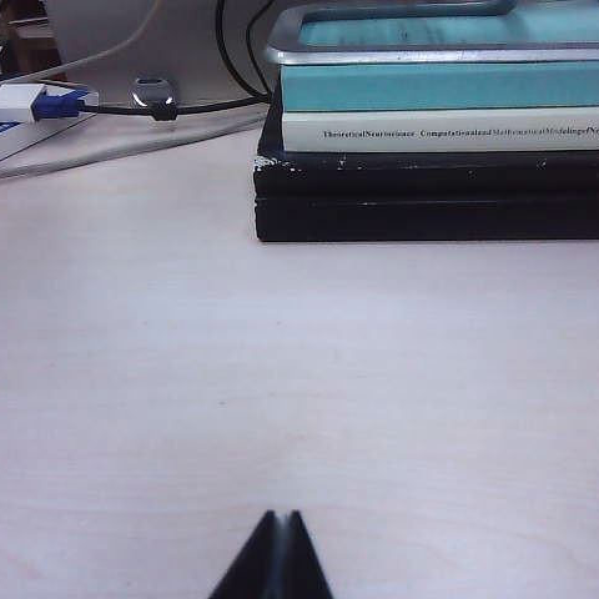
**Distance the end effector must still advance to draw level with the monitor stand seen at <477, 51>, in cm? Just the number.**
32.6

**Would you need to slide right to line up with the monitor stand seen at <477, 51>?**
Yes

